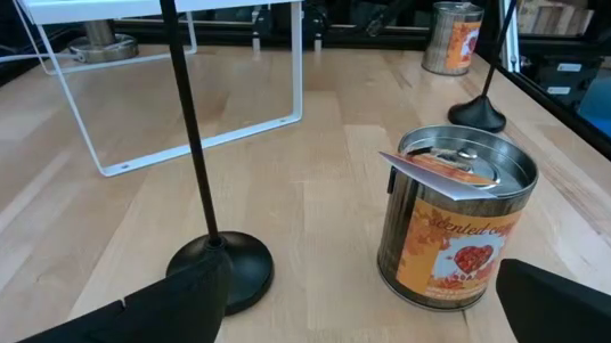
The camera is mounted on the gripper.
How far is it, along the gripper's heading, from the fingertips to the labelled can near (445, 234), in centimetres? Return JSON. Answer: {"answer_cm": 8.0}
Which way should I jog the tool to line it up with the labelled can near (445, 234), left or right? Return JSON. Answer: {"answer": "right"}
